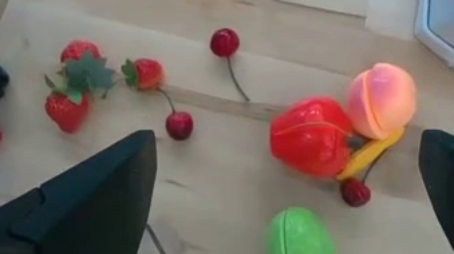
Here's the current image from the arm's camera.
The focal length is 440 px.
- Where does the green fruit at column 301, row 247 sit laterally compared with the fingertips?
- 0.018 m right to line up with the green fruit at column 301, row 247.
